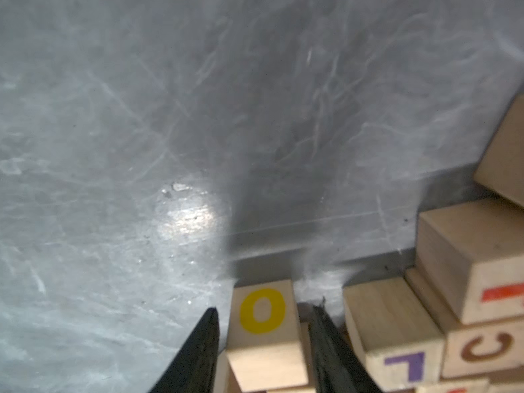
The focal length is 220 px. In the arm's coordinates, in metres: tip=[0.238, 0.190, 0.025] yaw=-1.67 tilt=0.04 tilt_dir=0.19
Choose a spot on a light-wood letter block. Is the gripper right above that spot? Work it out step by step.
Light-wood letter block: at (264, 350)
Spot straight below the gripper: (256, 321)
Offset right in the picture ≈ 0.003 m
Offset up in the picture ≈ -0.003 m
Picture right, in the arm's axes = (cos(yaw), sin(yaw)) = (cos(-1.67), sin(-1.67)) = (-0.099, -0.995)
Picture up, in the arm's axes = (-sin(yaw), cos(yaw)) = (0.995, -0.099)
Move = offset right × picture right + offset up × picture up = 0.003 × (-0.099, -0.995) + (-0.003) × (0.995, -0.099) = (-0.003, -0.003) m
Target = tip + move = (0.238, 0.190) + (-0.003, -0.003) = (0.235, 0.187) m
Distance to move = √((-0.003)² + (-0.003)²) = 0.004 m
Lined up (within 0.02 m)? 0.004 < 0.02, so yes
